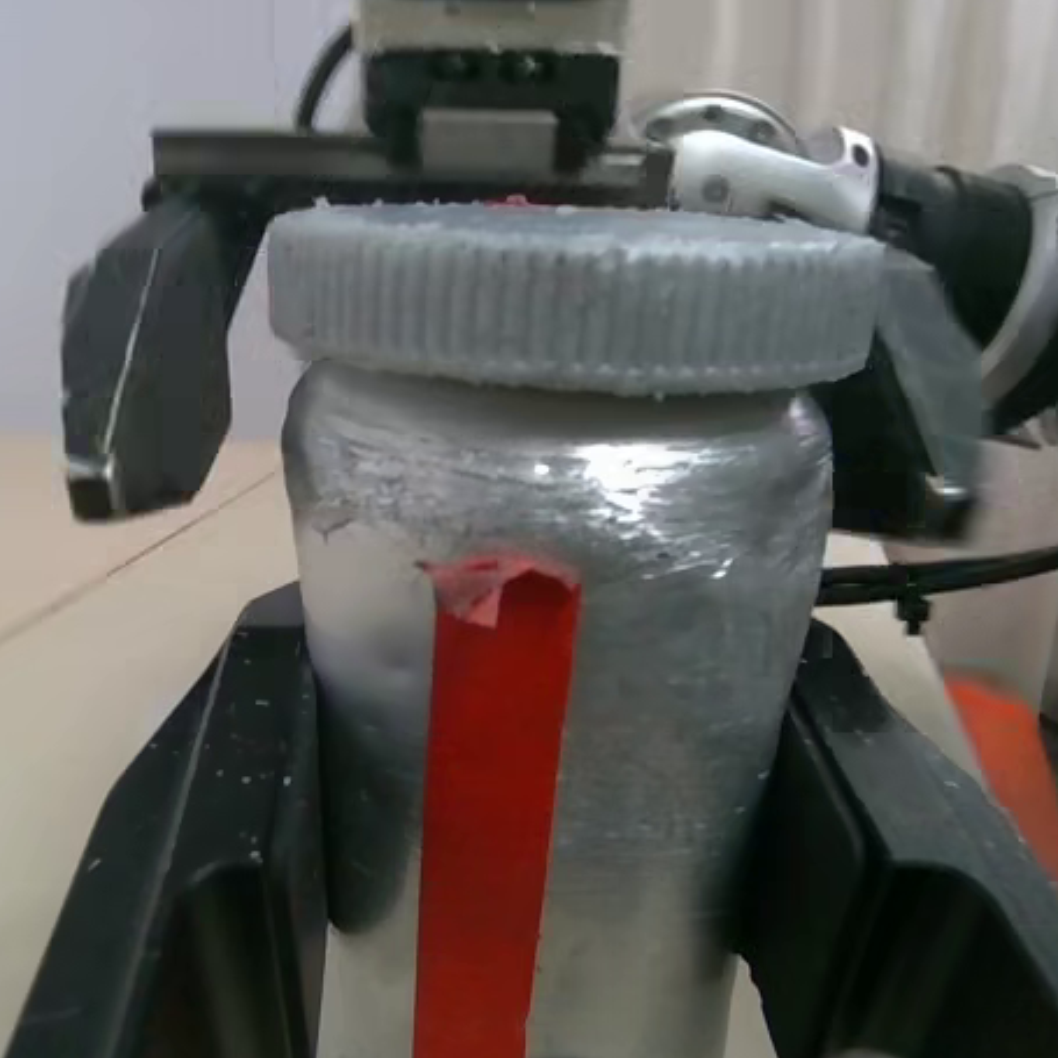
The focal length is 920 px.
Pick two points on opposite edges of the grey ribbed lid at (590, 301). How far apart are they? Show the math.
Physical size ~ 4.2 cm
Endpoints: (270, 282), (876, 318)
Apparent size = sqrt((876 - 270)**2 + (318 - 282)**2) = 607 px
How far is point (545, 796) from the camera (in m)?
0.063
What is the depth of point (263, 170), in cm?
12.7
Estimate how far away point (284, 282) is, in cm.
6.5
